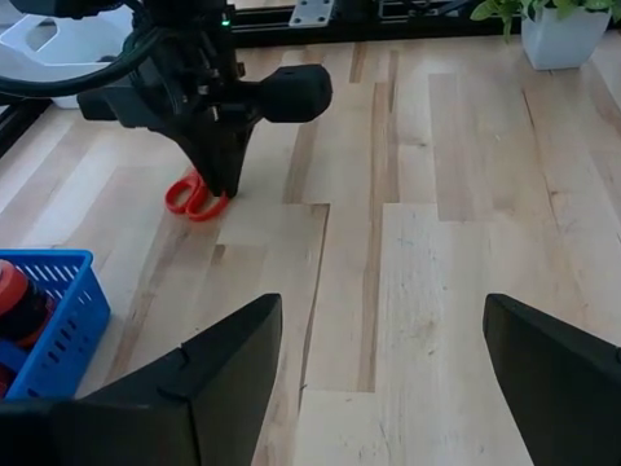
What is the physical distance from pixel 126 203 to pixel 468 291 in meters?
0.304

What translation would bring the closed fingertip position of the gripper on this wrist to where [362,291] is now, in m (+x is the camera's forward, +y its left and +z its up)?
(0.183, -0.017, -0.021)

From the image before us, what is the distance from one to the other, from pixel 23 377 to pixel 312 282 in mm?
172

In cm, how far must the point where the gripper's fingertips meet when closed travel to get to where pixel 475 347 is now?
17.4

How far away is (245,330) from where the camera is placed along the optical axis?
82mm

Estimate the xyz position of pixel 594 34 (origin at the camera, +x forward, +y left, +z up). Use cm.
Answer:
(37.8, -27.3, 19.1)

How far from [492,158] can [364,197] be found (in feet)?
0.392

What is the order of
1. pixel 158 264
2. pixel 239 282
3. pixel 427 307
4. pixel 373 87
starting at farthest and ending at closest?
pixel 373 87 → pixel 158 264 → pixel 239 282 → pixel 427 307

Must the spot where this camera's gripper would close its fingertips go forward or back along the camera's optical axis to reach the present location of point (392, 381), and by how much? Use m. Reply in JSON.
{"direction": "forward", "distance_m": 0.140}

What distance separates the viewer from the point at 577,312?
25.3 cm

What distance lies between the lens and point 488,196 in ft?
1.077

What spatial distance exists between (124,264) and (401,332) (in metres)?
0.223

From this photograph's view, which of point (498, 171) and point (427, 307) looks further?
point (498, 171)

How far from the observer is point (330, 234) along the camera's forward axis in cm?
33.0

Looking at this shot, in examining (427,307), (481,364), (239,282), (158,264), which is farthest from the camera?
(158,264)

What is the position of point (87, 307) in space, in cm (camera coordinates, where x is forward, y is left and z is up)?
(28.2, 14.3, -4.8)

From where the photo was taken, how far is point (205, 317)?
11.83 inches

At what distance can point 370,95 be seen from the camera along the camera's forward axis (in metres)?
0.443

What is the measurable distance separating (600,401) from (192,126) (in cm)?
28.4

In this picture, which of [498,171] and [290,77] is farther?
[498,171]

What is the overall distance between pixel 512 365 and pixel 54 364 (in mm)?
260

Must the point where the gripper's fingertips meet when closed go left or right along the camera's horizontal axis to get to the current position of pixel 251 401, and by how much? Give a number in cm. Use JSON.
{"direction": "left", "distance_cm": 3.1}

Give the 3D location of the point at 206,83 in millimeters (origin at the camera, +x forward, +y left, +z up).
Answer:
(291, 70, 101)

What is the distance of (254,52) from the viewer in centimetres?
54.1

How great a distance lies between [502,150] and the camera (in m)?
0.359

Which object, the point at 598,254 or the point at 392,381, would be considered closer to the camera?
the point at 392,381

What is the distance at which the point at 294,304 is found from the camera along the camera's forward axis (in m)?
0.295
